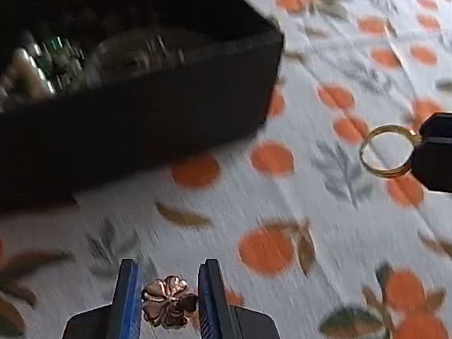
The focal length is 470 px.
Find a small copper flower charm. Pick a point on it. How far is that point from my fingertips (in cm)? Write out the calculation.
Where the fingertips would meet: pixel (169, 280), depth ≈ 13.1 cm
Small copper flower charm: pixel (167, 302), depth ≈ 12.3 cm
Ahead = object depth - fingertip depth = 12.3 - 13.1 = -0.8 cm
Right of the fingertips ≈ -0.1 cm
Down from the fingertips ≈ 0.4 cm
Distance = √(ahead² + right² + down²) = √((-0.8)² + (-0.1)² + 0.4²) = 0.9 cm
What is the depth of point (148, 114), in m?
0.179
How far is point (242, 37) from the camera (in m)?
0.207
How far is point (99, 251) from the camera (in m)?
0.179
